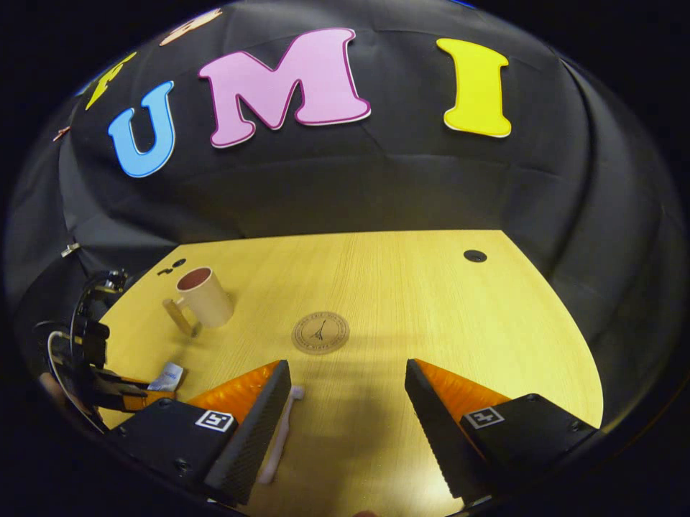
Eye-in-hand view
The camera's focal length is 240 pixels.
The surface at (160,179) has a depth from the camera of 18 in.
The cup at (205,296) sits 13 in from the camera.
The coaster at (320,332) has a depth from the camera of 13 in.
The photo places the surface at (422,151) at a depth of 17 in.
